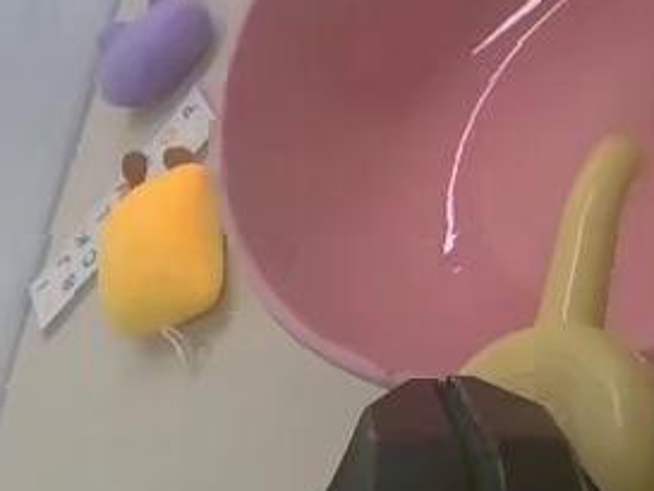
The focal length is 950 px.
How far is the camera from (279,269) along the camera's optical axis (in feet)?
0.568

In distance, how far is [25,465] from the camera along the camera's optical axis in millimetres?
616

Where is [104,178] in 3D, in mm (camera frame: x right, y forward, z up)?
(-160, 705, 47)

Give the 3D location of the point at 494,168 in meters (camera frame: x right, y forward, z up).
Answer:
(0.035, 0.199, 0.016)

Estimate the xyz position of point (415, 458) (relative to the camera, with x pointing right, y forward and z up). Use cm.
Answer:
(0.7, 7.2, -1.6)

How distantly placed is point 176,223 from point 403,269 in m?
0.352

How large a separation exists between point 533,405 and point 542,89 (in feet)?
0.428

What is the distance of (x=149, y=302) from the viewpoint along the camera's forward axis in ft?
1.715

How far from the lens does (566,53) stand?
19.9 cm

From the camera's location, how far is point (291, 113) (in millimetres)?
198

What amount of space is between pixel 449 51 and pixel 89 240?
50.0 centimetres

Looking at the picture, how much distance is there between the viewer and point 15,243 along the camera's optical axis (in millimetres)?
708

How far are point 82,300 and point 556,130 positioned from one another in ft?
1.642

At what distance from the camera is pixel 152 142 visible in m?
0.664

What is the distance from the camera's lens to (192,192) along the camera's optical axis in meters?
0.536

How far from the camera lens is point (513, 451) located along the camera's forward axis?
7.2cm

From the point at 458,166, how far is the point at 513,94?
0.063ft
